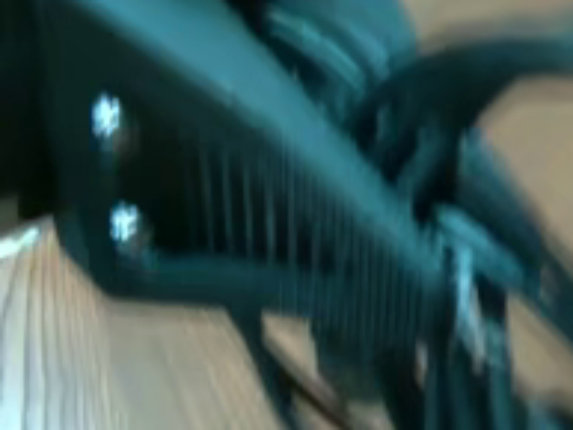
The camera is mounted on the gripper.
Which one is more distant from the lens: the surface at 87,369 or the surface at 277,4? Answer in a sentence.
Out of the surface at 87,369 and the surface at 277,4, the one further from the camera is the surface at 87,369.
what depth is the surface at 271,301 at
Report lengths in inches. A rough figure will do. Answer in a sentence.
The surface at 271,301 appears at a camera distance of 6 inches.
Estimate the distance between the camera and the surface at 426,164. Report lengths in inches. A rough figure will do. Answer in a sentence.
Relative to the camera, the surface at 426,164 sits at a depth of 5 inches.
